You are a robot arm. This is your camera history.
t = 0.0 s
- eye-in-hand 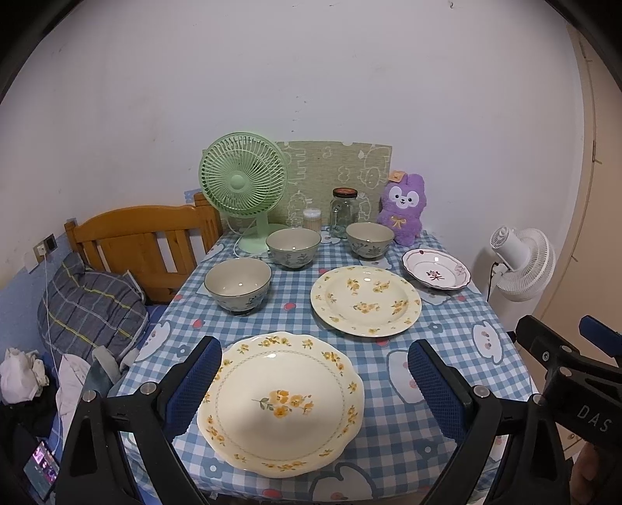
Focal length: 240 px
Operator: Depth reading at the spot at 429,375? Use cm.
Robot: Approx. 8.8 cm.
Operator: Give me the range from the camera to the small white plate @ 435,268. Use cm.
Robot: Approx. 55.4 cm.
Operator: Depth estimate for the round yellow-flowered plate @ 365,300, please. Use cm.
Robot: Approx. 45.8 cm.
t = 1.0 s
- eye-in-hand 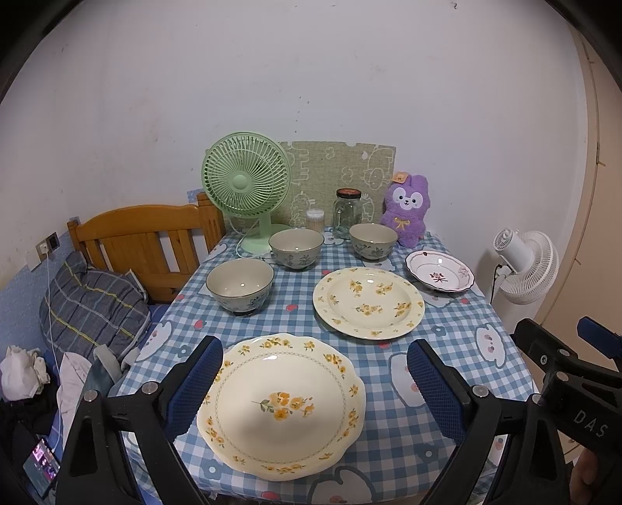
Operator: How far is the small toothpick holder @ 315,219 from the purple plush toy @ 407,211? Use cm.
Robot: Approx. 26.5 cm.
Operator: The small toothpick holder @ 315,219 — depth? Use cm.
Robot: Approx. 68.6 cm.
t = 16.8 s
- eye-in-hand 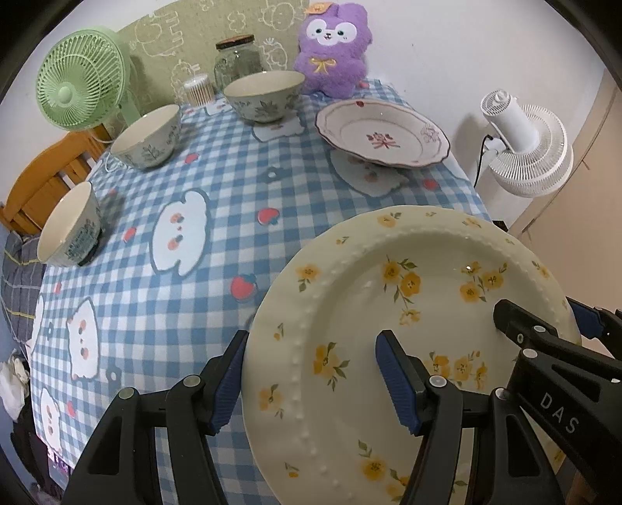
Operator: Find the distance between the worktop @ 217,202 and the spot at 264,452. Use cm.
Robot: Approx. 24.4 cm.
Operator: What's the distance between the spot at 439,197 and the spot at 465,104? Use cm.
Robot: Approx. 51.7 cm.
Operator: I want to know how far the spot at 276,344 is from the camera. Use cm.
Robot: Approx. 10.3 cm.
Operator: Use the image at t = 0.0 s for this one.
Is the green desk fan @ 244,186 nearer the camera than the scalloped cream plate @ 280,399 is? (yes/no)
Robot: No.
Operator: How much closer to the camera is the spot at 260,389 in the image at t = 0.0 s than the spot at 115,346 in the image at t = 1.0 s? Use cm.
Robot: 32.1 cm.
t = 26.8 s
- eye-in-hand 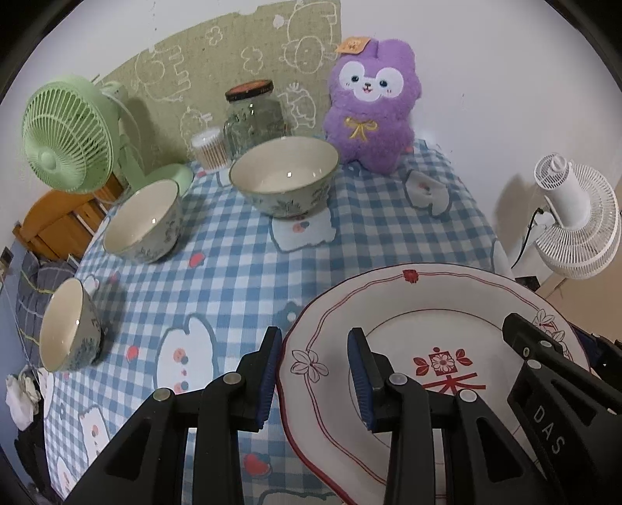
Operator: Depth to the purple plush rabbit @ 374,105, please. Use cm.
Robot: Approx. 25.1 cm.
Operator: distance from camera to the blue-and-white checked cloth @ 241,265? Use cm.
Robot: Approx. 25.7 cm.
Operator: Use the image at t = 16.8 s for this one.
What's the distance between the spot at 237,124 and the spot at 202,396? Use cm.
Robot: Approx. 39.8 cm.
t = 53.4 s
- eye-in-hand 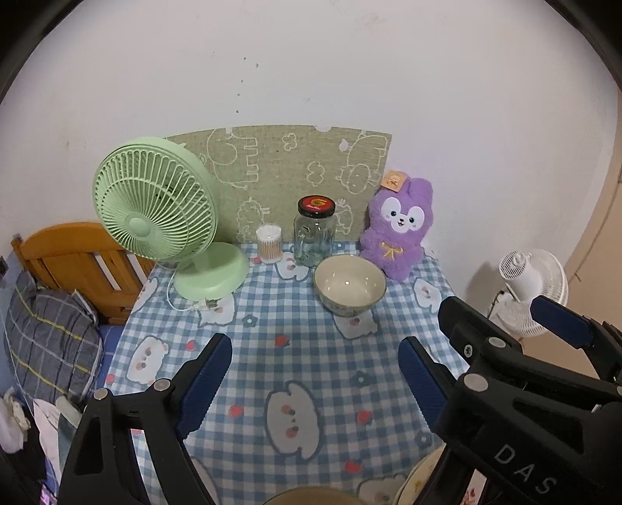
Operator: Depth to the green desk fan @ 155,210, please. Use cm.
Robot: Approx. 24.4 cm.
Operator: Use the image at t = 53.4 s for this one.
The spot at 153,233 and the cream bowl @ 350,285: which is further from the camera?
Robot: The cream bowl @ 350,285.
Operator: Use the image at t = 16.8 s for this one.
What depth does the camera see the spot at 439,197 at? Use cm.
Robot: Approx. 23.9 cm.
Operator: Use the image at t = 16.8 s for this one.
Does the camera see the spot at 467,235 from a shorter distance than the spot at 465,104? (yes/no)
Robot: Yes.
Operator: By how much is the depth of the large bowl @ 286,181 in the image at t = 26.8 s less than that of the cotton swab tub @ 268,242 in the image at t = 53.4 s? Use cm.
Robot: 19.2 cm.
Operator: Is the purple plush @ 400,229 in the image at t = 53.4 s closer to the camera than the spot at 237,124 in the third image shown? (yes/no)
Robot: No.
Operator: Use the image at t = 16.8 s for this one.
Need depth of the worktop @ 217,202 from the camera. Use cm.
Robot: Approx. 24.5 cm.
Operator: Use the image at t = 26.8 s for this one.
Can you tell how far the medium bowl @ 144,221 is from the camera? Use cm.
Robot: Approx. 27.7 cm.
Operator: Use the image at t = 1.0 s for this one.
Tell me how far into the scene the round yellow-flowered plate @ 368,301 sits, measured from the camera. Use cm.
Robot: Approx. 45.5 cm.
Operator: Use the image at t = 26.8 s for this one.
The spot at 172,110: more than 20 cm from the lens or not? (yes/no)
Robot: Yes.
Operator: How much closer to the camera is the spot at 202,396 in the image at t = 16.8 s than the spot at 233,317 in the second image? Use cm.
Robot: 35.8 cm.
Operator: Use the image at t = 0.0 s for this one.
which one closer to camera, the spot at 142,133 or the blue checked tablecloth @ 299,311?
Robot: The blue checked tablecloth @ 299,311.
